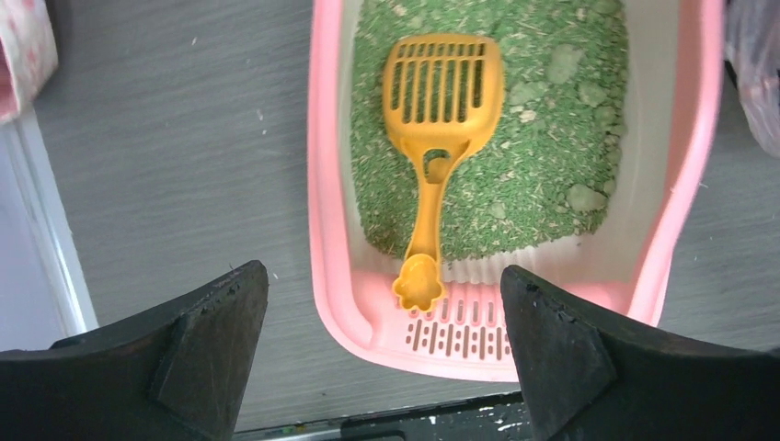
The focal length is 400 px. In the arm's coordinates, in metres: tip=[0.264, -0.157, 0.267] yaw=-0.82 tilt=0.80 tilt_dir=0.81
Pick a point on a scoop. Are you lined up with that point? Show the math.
Scoop: at (440, 119)
Where the gripper would land if lowered straight down: (404, 222)
Offset right in the picture ≈ 0.030 m
Offset up in the picture ≈ 0.086 m
Picture right, in the arm's axes = (cos(yaw), sin(yaw)) = (cos(-0.82), sin(-0.82)) = (0.682, -0.731)
Picture up, in the arm's axes = (-sin(yaw), cos(yaw)) = (0.731, 0.682)
Move = offset right × picture right + offset up × picture up = 0.030 × (0.682, -0.731) + 0.086 × (0.731, 0.682) = (0.083, 0.037) m
Goal = tip + move = (0.264, -0.157) + (0.083, 0.037) = (0.347, -0.120) m
Length of the move = √(0.083² + 0.037²) = 0.091 m
Lined up (within 0.02 m)? 0.091 ≥ 0.02, so no
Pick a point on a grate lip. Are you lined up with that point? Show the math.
Grate lip: at (460, 335)
Where the gripper would land if lowered straight down: (404, 222)
Offset right in the picture ≈ 0.046 m
Offset up in the picture ≈ -0.084 m
Picture right, in the arm's axes = (cos(yaw), sin(yaw)) = (cos(-0.82), sin(-0.82)) = (0.682, -0.731)
Picture up, in the arm's axes = (-sin(yaw), cos(yaw)) = (0.731, 0.682)
Move = offset right × picture right + offset up × picture up = 0.046 × (0.682, -0.731) + (-0.084) × (0.731, 0.682) = (-0.030, -0.091) m
Goal = tip + move = (0.264, -0.157) + (-0.030, -0.091) = (0.234, -0.248) m
Length of the move = √((-0.030)² + (-0.091)²) = 0.096 m
Lined up (within 0.02 m)? 0.096 ≥ 0.02, so no
